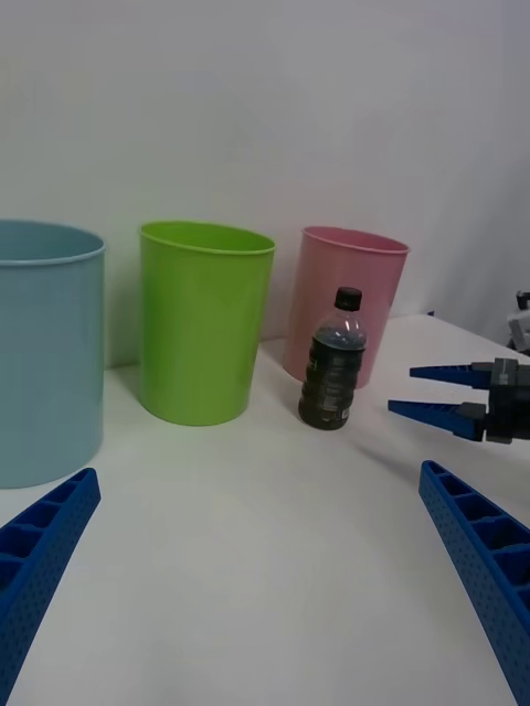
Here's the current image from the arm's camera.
Point to a bottle, then give the depth in m. Don't guess: give "skip" if it isn't shown. -> [332, 360], 0.494 m
What's the as-the-crow-flies distance from the point at [110, 364] to the point at [304, 681]? Reply in plain English. -> About 0.456 m apart.
